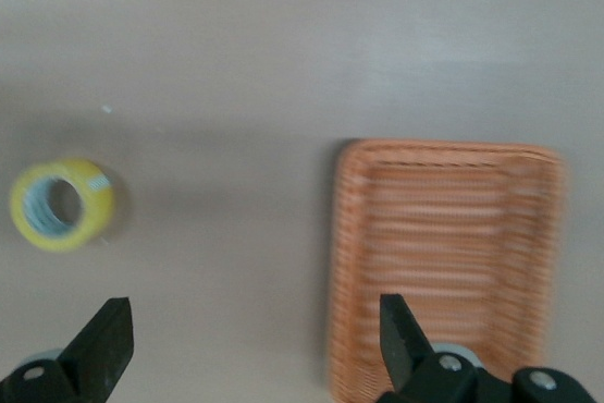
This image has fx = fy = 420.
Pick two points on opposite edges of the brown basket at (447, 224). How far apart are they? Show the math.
Real size ≈ 24.5 cm
Edge pixels: (333, 272), (552, 282)
Apparent size = √((552 - 333)² + (282 - 272)²) = 219 px
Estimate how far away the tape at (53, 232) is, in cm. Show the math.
Real size ≈ 10.6 cm
Edge pixels: (54, 163), (71, 249)
Apparent size = √((71 - 54)² + (249 - 163)²) = 88 px
Distance = focal length × real size / apparent size = 420 × 10.6 / 88 = 50.6 cm
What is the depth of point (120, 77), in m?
0.518
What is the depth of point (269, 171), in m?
0.526
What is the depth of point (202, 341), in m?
0.558
